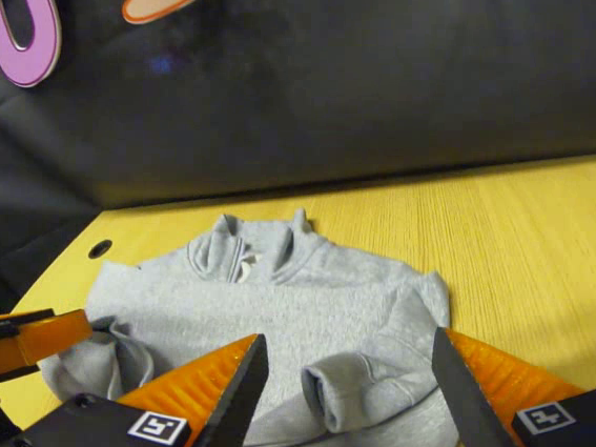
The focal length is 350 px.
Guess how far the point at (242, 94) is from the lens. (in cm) 38.6
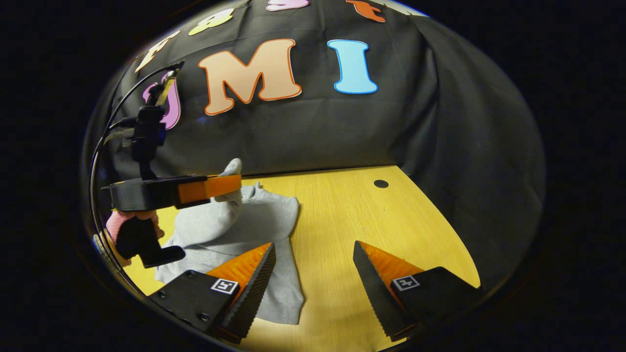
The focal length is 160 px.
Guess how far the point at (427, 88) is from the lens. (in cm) 46.6
